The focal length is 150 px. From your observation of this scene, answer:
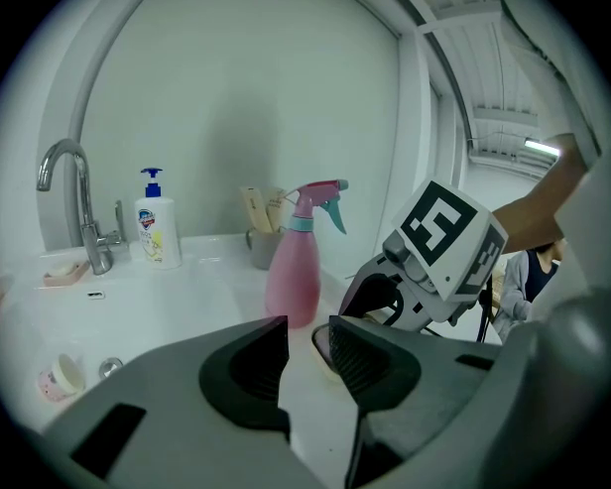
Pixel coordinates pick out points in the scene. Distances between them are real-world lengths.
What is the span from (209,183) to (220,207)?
0.092 meters

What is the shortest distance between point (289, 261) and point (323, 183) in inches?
4.06

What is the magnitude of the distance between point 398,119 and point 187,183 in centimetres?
133.9

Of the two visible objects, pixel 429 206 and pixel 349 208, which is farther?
pixel 349 208

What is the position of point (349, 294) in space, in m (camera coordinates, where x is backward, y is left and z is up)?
(-0.192, -0.059, -0.067)

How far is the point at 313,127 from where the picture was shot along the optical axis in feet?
1.777

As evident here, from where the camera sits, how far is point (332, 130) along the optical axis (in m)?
0.590

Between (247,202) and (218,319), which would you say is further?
(247,202)

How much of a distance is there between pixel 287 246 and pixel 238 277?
18.7 cm

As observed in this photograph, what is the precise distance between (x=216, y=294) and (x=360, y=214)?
2.805 feet

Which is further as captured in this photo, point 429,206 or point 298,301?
point 298,301

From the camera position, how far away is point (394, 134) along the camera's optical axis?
81.8 centimetres

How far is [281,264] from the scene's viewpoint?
181mm

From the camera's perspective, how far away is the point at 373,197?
89.7cm

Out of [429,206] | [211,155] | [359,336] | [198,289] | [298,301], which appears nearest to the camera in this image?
[359,336]

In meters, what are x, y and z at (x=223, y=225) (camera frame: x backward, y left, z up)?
(-0.505, 0.297, 0.068)

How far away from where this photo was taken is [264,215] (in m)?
0.356

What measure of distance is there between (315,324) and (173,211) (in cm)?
34.0

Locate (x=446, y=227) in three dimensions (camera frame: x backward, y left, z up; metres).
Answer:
(-0.082, -0.100, 0.012)

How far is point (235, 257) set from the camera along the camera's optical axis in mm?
371

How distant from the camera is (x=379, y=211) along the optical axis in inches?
38.84

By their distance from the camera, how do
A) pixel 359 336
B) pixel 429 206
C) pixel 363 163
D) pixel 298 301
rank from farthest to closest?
pixel 363 163 > pixel 298 301 > pixel 429 206 > pixel 359 336

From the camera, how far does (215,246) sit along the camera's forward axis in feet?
1.152
